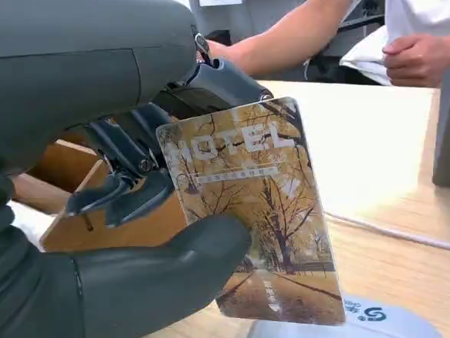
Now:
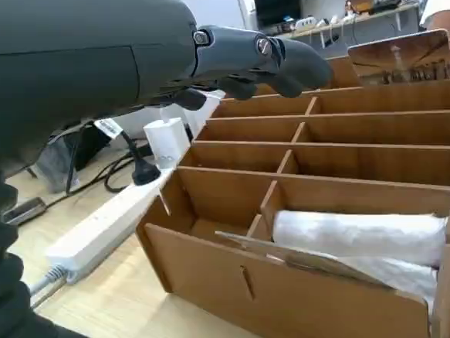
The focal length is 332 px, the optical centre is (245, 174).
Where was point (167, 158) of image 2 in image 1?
out of view
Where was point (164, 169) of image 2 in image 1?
out of view
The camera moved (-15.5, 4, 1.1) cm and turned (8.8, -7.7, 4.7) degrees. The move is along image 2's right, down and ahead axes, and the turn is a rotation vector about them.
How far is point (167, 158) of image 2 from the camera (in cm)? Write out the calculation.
Match in image 1: out of view, so can't triangulate
Depth ≈ 45.6 cm
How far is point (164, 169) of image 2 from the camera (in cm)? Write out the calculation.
Match in image 1: out of view, so can't triangulate
Depth ≈ 46.4 cm
